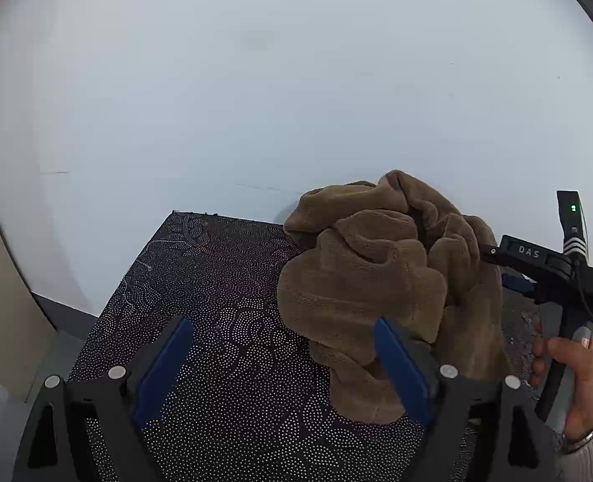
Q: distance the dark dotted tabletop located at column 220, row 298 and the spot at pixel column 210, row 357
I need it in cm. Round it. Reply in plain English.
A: The distance from the dark dotted tabletop located at column 220, row 298 to the spot at pixel column 210, row 357 is 7 centimetres.
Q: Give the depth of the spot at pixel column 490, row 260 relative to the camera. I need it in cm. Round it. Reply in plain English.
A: In camera coordinates, the spot at pixel column 490, row 260 has a depth of 21 centimetres.
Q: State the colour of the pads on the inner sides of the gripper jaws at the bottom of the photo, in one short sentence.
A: The pads are blue.
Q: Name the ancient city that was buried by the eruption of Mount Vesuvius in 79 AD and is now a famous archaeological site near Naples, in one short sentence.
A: The city was Pompeii.
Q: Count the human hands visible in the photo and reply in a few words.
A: One hand
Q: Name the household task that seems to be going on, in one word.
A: Folding
